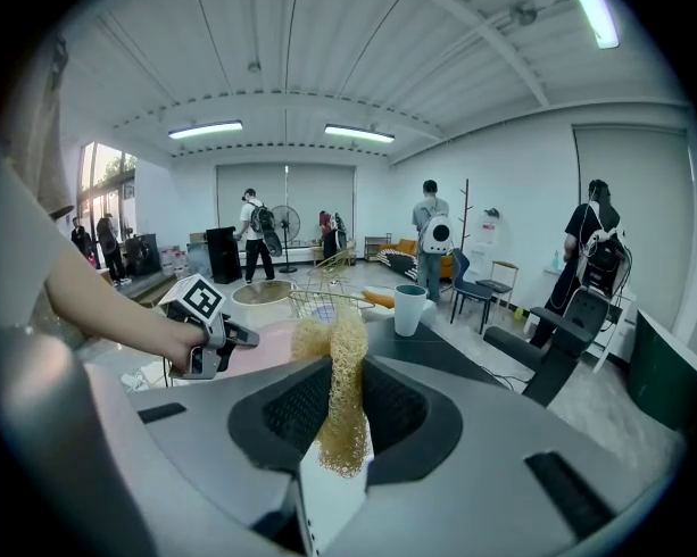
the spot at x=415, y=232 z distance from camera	11.9 ft
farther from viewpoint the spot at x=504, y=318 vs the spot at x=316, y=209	the spot at x=316, y=209
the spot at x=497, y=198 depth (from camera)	6.2 ft
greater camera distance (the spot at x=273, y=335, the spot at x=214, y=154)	the spot at x=214, y=154
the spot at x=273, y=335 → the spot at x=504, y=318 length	8.2 ft
